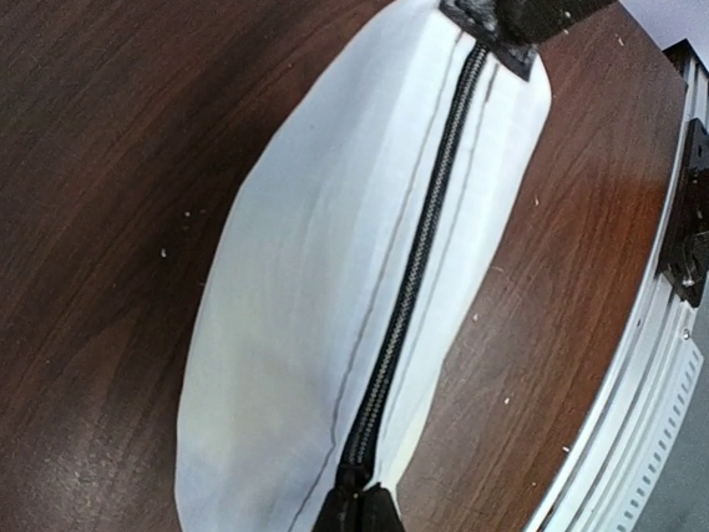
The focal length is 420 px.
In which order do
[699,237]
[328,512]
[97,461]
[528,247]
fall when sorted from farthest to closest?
[699,237] > [528,247] > [97,461] > [328,512]

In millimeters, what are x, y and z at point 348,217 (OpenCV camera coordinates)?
(-1, -10, 88)

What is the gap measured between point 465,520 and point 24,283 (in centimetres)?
27.8

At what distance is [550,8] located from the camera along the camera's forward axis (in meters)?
0.080

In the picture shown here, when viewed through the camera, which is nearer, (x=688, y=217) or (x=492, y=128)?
(x=492, y=128)

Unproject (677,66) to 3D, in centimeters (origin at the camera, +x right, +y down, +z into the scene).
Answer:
(38.2, -24.4, 36.0)

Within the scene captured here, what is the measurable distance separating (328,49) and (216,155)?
0.090 m

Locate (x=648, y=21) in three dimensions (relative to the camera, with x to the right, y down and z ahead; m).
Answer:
(0.344, -0.293, 0.355)

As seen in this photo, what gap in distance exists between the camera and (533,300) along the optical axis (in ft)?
0.792

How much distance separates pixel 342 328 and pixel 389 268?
0.016m

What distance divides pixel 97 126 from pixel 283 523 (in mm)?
200

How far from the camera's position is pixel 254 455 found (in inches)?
3.89

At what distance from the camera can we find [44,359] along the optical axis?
0.533 ft

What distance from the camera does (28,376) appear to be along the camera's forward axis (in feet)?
0.521

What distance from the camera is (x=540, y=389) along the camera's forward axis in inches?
9.35

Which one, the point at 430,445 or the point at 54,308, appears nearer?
the point at 54,308

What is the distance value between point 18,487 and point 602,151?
437 mm

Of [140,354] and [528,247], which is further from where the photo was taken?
[528,247]

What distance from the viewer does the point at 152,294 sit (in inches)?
7.17

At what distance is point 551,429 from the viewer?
0.238 metres

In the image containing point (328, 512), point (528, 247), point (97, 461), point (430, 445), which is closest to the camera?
point (328, 512)

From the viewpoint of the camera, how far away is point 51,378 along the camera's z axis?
163 millimetres

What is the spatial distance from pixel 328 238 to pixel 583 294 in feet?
0.756
